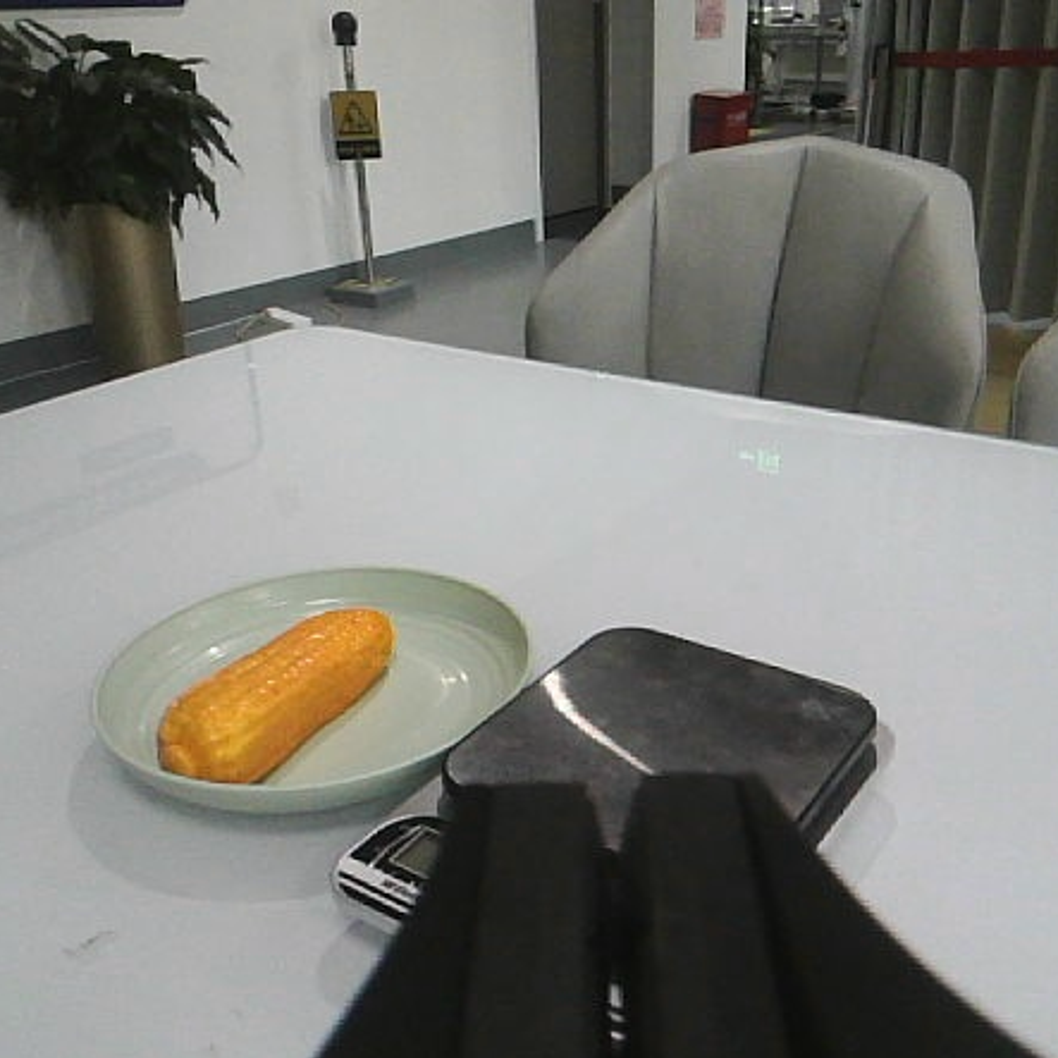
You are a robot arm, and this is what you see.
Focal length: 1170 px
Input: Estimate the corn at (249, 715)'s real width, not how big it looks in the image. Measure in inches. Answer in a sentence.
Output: Width-wise, the corn at (249, 715) comes in at 1.8 inches.
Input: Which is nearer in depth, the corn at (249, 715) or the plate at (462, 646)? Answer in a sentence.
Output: Looking at the corn at (249, 715) and the plate at (462, 646), the camera sits closer to the corn.
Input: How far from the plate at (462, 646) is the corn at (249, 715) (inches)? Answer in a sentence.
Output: A string stretched from the corn at (249, 715) to the plate at (462, 646) would measure 5.2 inches.
